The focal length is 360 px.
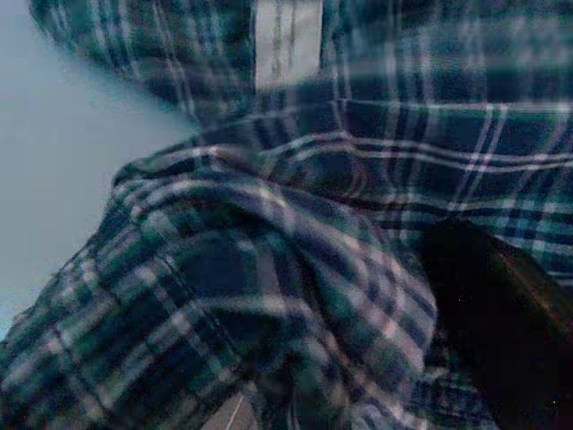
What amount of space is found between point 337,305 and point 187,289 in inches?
0.98

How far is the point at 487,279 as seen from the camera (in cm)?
7.0

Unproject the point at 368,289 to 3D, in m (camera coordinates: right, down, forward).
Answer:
(0.014, 0.013, 0.061)

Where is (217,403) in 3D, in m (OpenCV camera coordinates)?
(-0.012, 0.034, 0.064)

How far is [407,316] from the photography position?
0.064 m

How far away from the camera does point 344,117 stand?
0.078 m

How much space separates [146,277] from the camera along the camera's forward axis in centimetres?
6.1

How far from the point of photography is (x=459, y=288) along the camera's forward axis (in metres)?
0.077

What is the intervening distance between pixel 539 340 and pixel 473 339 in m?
0.012

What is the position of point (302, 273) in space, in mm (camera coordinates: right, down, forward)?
(2, 11, 61)

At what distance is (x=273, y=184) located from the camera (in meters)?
0.063

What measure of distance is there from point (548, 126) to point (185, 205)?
77 mm

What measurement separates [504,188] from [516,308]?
36 millimetres

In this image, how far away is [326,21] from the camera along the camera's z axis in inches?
4.01

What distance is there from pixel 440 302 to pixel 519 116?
0.144 feet

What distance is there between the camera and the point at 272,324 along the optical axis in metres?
0.063

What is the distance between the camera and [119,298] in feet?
0.202

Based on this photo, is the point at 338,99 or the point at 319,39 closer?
the point at 338,99

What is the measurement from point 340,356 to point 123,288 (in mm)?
39

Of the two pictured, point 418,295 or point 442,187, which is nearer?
point 418,295

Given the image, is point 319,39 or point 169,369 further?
point 319,39
